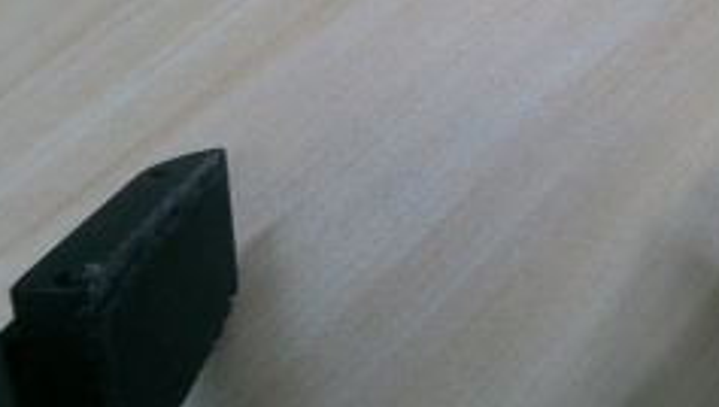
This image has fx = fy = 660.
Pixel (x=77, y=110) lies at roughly 130 millimeters from the camera.
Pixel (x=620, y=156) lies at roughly 115 millimeters from the camera.
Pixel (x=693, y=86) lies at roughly 119 millimeters from the camera.
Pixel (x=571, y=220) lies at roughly 112 millimeters from the camera.
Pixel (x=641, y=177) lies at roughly 113 millimeters from the camera.
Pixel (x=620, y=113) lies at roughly 118 millimeters from the camera.
